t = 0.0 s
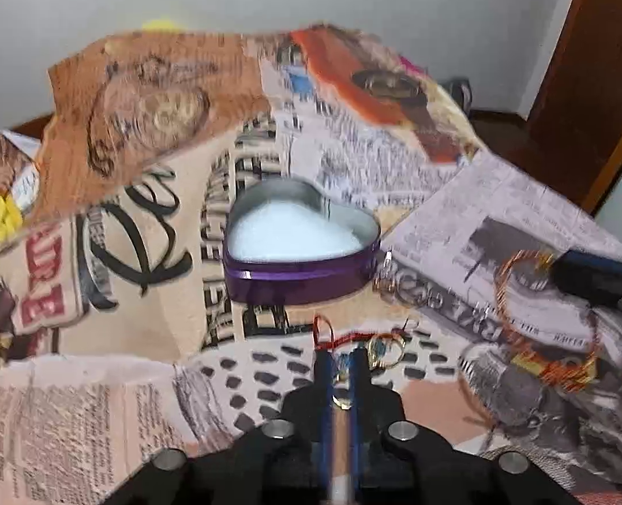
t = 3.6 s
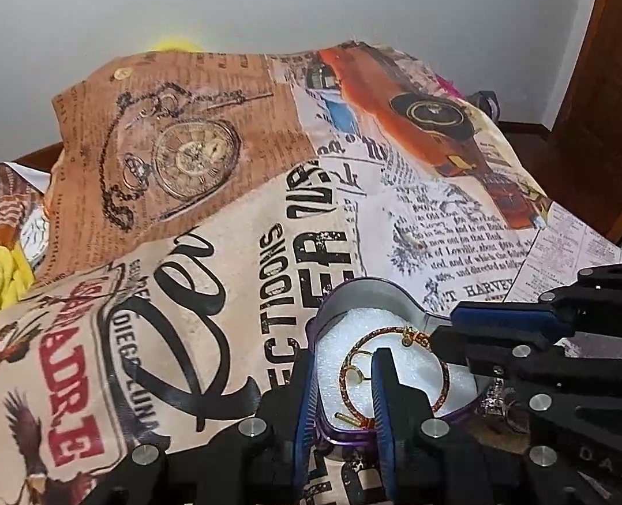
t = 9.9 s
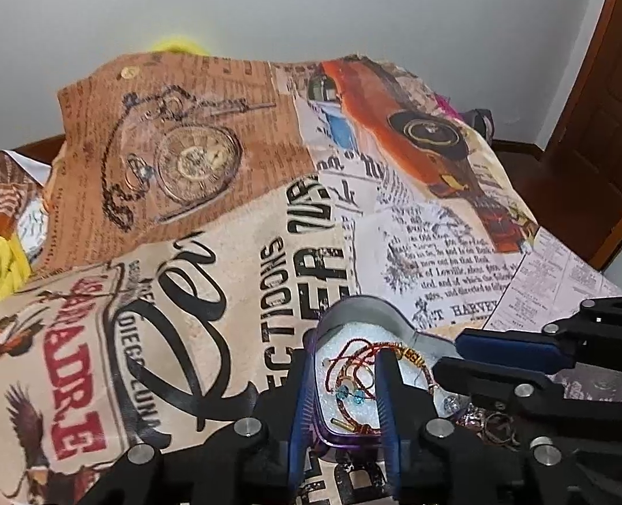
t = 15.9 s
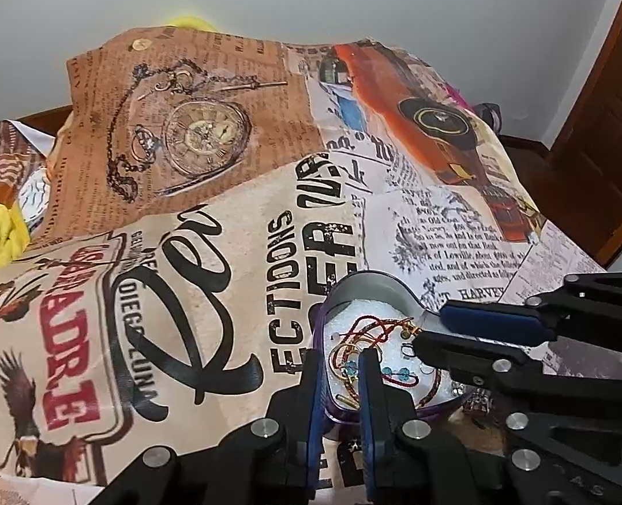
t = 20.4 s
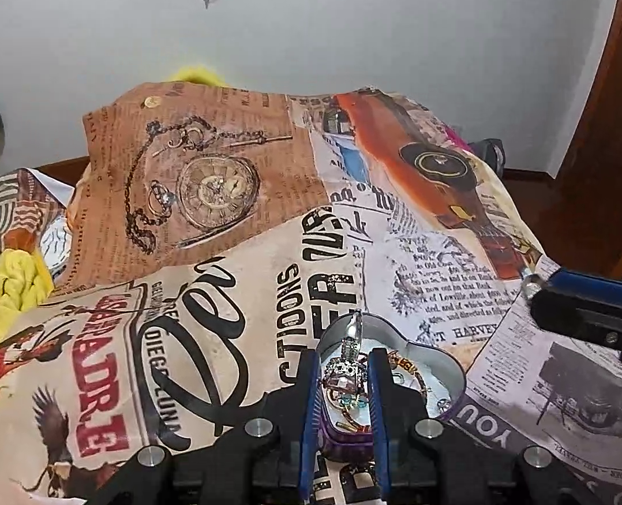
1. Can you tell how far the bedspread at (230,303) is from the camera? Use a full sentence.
The image puts the bedspread at (230,303) at a depth of 302 millimeters.
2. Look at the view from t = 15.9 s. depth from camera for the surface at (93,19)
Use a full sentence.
From the lens, the surface at (93,19) is about 892 millimeters away.
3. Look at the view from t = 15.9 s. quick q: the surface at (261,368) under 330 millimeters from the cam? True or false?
true
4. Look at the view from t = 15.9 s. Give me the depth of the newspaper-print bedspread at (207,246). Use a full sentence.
Relative to the camera, the newspaper-print bedspread at (207,246) sits at a depth of 274 millimeters.
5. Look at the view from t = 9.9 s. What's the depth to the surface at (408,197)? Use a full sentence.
The image puts the surface at (408,197) at a depth of 418 millimeters.
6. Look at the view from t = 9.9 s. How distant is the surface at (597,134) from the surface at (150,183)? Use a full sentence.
The straight-line distance between the surface at (150,183) and the surface at (597,134) is 2095 millimeters.
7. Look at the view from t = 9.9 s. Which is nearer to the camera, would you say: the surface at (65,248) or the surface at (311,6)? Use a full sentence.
In the depth comparison of the surface at (65,248) and the surface at (311,6), the closer one is the surface at (65,248).
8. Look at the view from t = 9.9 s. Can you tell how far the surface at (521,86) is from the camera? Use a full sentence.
The surface at (521,86) lies at roughly 1554 millimeters from the camera.
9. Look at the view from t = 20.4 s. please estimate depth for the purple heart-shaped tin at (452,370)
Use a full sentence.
Seen from the camera, the purple heart-shaped tin at (452,370) lies at a depth of 210 millimeters.
